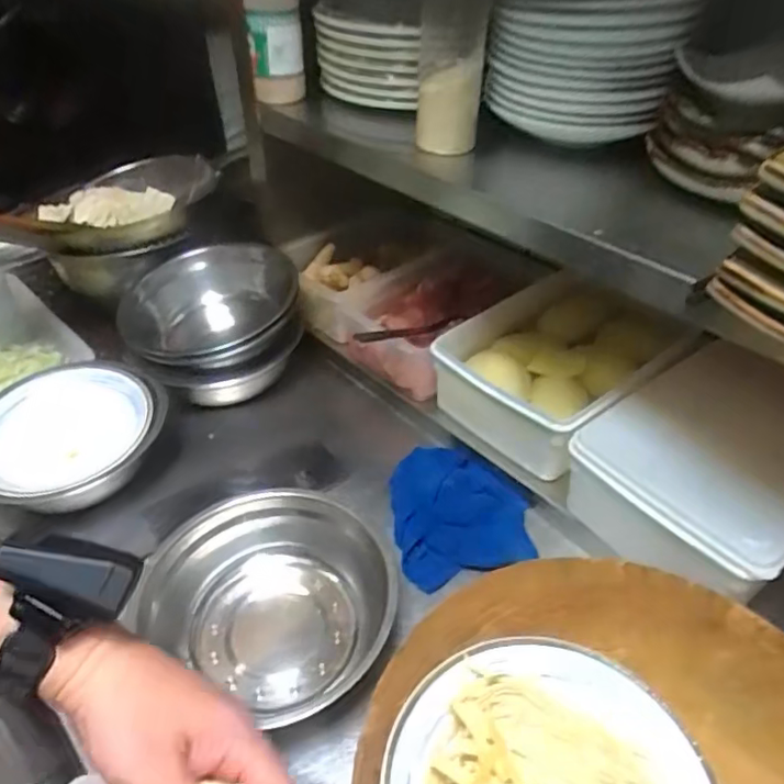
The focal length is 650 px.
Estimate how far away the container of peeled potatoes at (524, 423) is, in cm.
77.1
